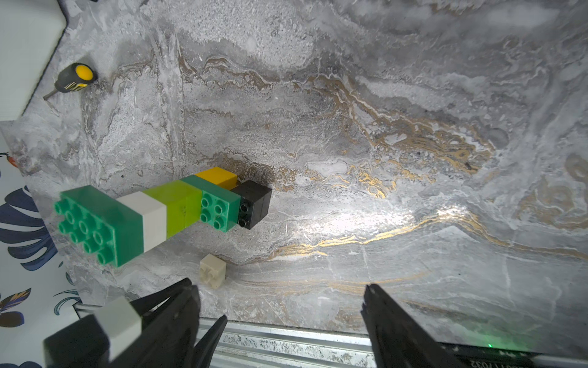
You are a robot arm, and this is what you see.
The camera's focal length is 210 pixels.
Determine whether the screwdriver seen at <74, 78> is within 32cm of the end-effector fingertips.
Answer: No
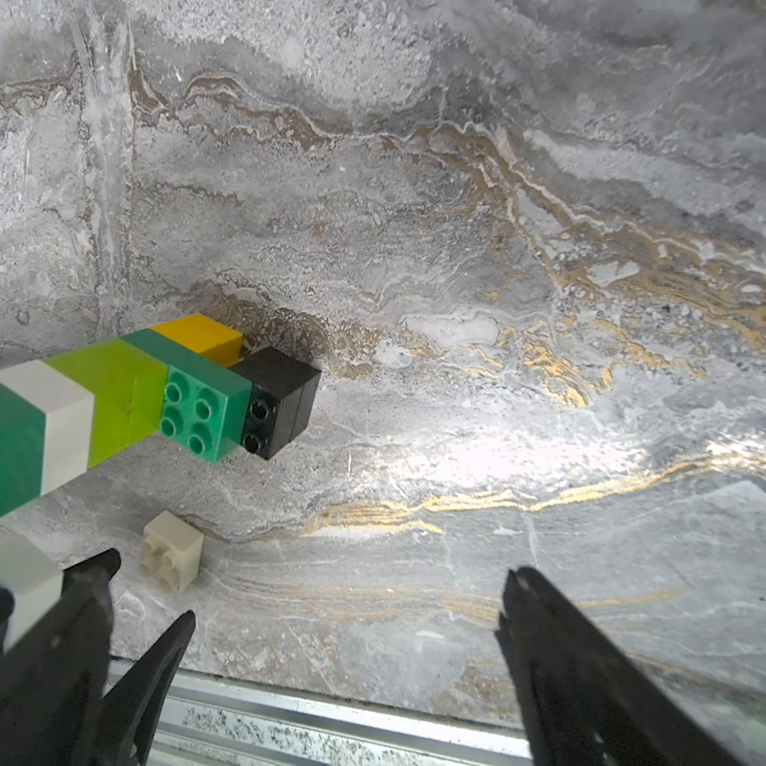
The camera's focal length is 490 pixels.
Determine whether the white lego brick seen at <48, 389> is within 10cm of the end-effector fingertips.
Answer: No
